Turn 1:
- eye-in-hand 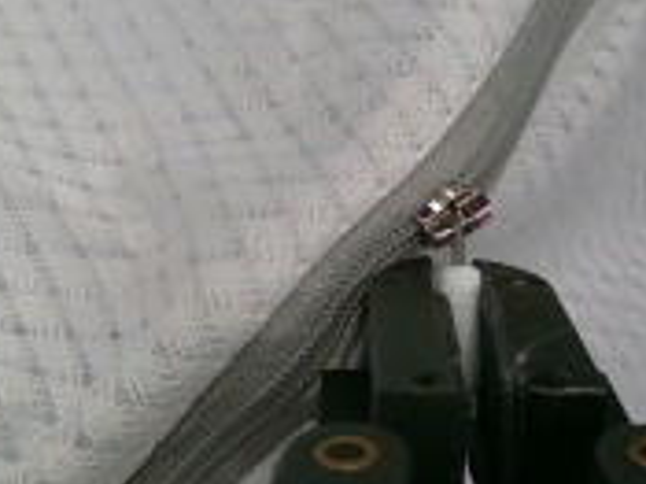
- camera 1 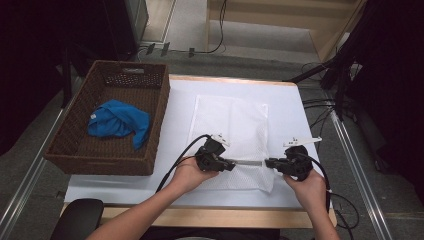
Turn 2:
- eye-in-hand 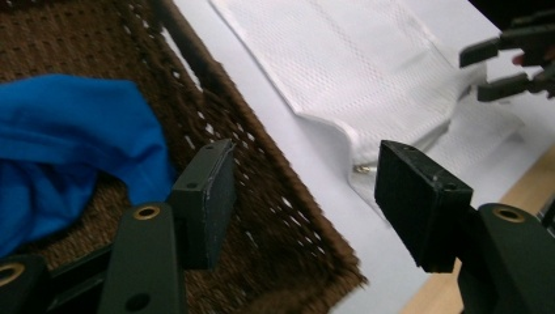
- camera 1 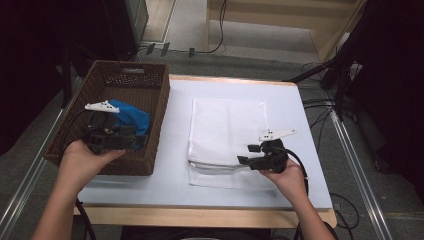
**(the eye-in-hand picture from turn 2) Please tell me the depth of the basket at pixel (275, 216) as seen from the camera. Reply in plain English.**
Around 0.19 m.

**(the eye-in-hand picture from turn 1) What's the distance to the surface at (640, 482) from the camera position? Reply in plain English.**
I'd estimate 0.06 m.

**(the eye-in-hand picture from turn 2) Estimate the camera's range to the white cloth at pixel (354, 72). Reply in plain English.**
Approximately 0.37 m.

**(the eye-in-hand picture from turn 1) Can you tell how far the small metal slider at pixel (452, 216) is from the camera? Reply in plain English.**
About 0.11 m from the camera.

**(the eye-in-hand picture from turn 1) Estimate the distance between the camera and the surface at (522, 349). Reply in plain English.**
Close to 0.08 m.

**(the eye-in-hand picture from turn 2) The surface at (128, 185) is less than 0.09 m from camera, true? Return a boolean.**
false

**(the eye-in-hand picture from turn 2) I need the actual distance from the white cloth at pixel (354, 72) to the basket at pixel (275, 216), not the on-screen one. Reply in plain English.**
The distance is about 0.25 m.

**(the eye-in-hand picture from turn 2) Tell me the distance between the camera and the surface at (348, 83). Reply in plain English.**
0.36 m from the camera.

